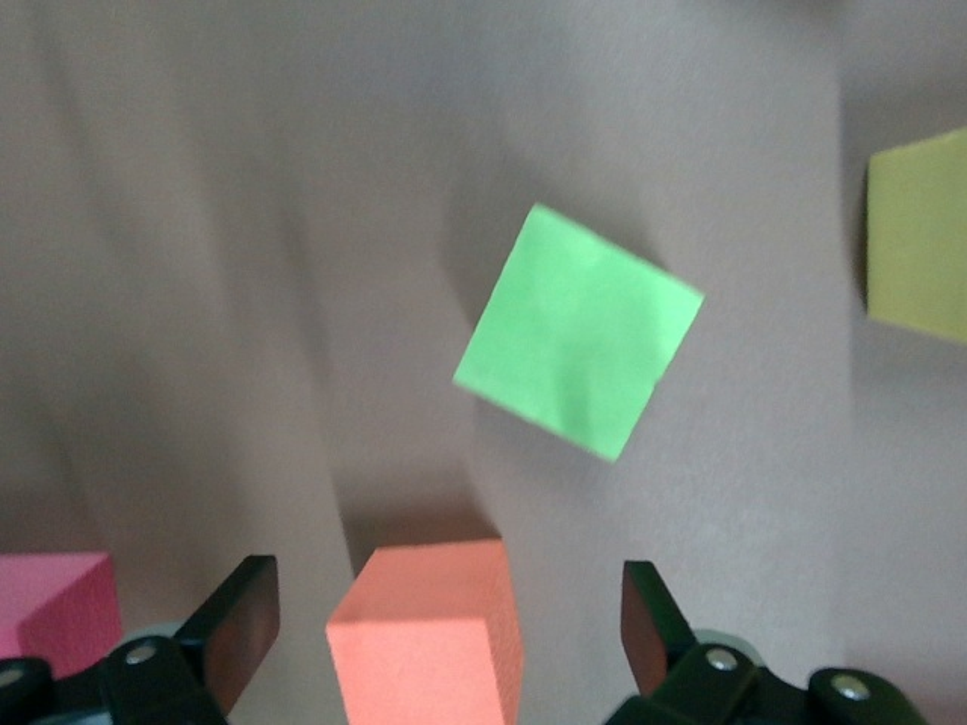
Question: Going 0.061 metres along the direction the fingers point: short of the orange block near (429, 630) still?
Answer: No.

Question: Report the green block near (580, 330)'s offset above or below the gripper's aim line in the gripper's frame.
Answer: Up by 0.073 metres.

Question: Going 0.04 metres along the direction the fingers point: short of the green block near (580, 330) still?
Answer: No.

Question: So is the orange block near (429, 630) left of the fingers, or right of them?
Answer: Left.

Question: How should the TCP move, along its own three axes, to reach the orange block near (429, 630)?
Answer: Left by 0.011 metres, down by 0.036 metres and forward by 0.044 metres.

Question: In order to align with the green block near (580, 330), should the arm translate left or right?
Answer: Right.

